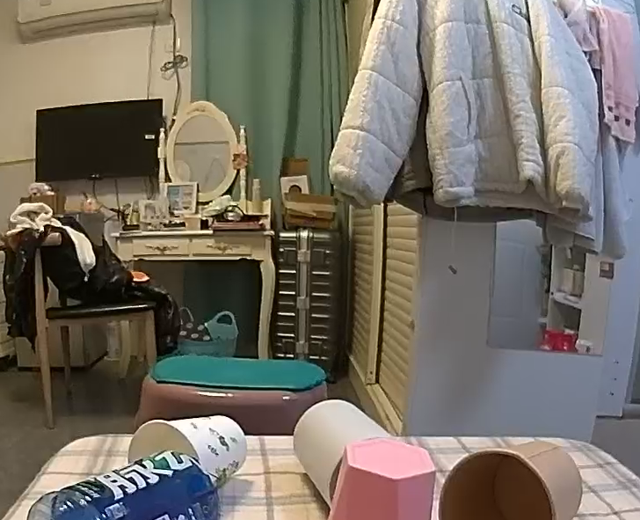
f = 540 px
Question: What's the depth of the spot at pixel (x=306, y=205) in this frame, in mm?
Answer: 2536 mm

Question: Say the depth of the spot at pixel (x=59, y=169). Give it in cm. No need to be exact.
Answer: 277 cm

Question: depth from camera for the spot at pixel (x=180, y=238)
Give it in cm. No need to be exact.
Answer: 247 cm

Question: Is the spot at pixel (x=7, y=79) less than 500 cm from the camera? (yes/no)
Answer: Yes

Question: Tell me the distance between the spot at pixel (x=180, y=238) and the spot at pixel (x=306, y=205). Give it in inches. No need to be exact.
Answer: 24 in

